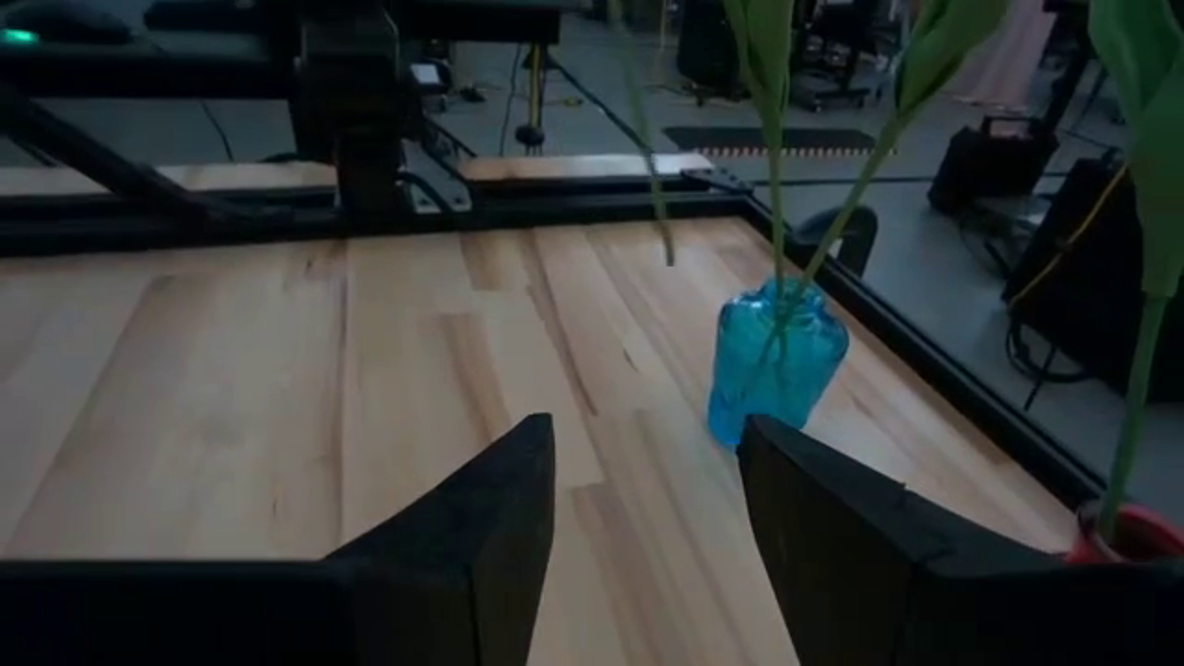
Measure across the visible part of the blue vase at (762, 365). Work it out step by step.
Actual span ≈ 6.5 cm
Endpoints: (714, 360), (835, 373)
Apparent span = √((835 - 714)² + (373 - 360)²) = 122 px
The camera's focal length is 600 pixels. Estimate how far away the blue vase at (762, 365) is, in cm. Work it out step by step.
Distance = focal length · actual span / apparent span = 600 · 6.5 / 122 = 32.0 cm
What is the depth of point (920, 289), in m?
2.220
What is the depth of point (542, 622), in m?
0.258
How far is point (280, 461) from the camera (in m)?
0.314
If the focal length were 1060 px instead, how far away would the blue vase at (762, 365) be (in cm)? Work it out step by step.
Distance = focal length · actual span / apparent span = 1060 · 6.5 / 122 = 56.5 cm
